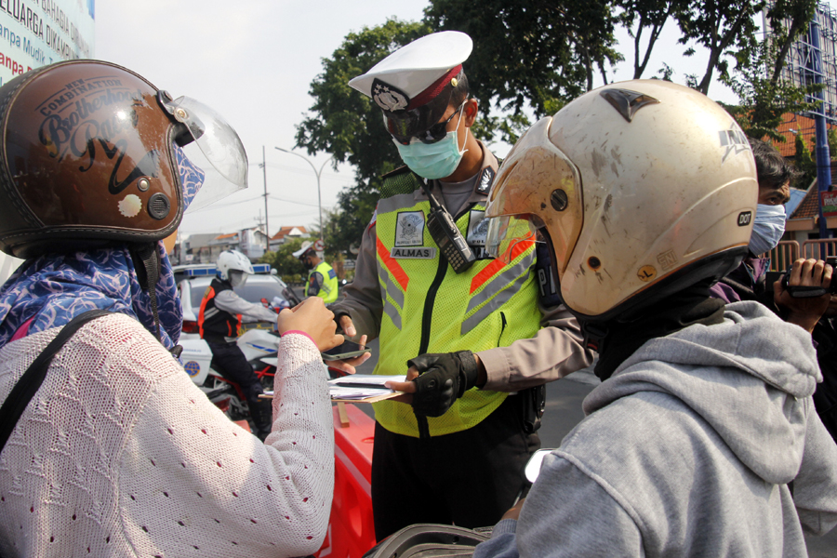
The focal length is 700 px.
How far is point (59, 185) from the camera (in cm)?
93.9
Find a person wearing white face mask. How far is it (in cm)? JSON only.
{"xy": [448, 307], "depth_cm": 137.1}
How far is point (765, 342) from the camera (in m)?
0.814
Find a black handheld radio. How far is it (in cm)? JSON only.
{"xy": [447, 235], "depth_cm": 139.1}
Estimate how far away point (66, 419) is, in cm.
82.5
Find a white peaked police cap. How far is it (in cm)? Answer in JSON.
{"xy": [416, 71], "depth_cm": 138.5}
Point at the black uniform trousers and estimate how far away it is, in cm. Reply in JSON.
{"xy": [452, 473], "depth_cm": 134.0}
